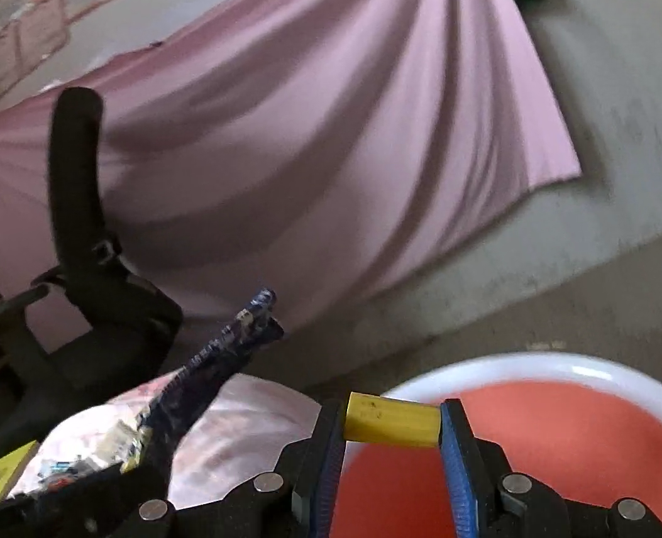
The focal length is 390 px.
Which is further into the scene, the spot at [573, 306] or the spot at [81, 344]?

the spot at [573, 306]

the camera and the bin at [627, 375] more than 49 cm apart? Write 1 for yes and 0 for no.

0

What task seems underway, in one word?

Sorting

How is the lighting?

The lighting is fairly dim and soft, with the scene still clearly visible.

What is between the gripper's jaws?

A yellow block

